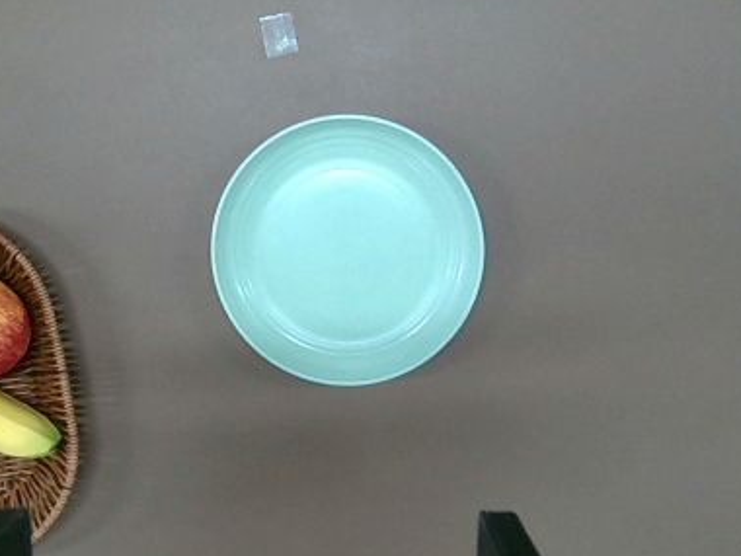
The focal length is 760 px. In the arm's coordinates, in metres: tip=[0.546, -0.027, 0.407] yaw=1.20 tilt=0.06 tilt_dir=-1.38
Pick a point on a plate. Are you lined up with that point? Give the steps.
Plate: at (348, 237)
Where the gripper would land: (320, 257)
Gap right in the picture: about 0.021 m
Gap up in the picture: about 0.016 m
Picture right, in the arm's axes = (cos(yaw), sin(yaw)) = (cos(1.20), sin(1.20)) = (0.362, 0.932)
Picture up, in the arm's axes = (-sin(yaw), cos(yaw)) = (-0.932, 0.362)
Move = gap right * picture right + gap up * picture up = 0.021 * (0.362, 0.932) + 0.016 * (-0.932, 0.362) = (-0.007, 0.025) m
Goal = tip + move = (0.546, -0.027) + (-0.007, 0.025) = (0.539, -0.002) m
Distance to move = sqrt((-0.007)^2 + 0.025^2) = 0.026 m
Lined up (within 0.02 m)? 0.026 >= 0.02, so no
